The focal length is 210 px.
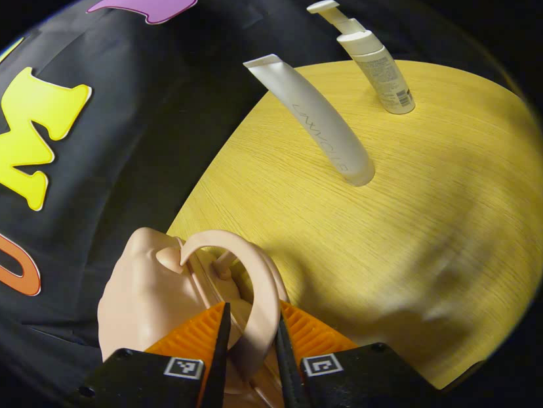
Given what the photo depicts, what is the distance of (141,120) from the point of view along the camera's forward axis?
1.089 ft

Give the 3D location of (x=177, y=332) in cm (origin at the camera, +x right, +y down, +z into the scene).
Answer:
(-4.7, 7.4, 8.0)

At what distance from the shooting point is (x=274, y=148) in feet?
1.082

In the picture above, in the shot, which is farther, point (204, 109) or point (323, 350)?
point (204, 109)

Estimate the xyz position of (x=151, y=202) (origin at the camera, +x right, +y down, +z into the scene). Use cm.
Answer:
(-27.0, -0.9, 41.9)

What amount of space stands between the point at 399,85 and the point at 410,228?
0.165m

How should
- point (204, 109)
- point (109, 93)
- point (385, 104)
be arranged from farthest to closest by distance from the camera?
point (204, 109) → point (109, 93) → point (385, 104)

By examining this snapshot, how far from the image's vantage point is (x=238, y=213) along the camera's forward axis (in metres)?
0.313

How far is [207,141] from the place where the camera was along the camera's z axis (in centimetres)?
43.9

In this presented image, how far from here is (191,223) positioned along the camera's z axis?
16.01 inches

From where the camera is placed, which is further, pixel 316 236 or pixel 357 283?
pixel 316 236

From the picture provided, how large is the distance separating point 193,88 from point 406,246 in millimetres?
472

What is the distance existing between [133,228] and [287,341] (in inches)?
18.62

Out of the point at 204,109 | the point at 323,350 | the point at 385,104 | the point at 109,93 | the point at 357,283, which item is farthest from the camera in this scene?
the point at 204,109

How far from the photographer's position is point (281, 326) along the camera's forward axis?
0.095 metres

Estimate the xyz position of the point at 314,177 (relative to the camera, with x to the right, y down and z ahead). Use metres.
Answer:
(0.052, -0.036, 0.248)

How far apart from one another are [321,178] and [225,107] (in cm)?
32.4

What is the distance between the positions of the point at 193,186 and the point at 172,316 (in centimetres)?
40.1

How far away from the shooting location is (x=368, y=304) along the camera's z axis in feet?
0.468

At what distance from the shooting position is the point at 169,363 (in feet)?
0.162

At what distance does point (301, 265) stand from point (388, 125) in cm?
20.9

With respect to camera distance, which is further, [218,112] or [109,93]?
[218,112]

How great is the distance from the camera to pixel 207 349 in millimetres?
69
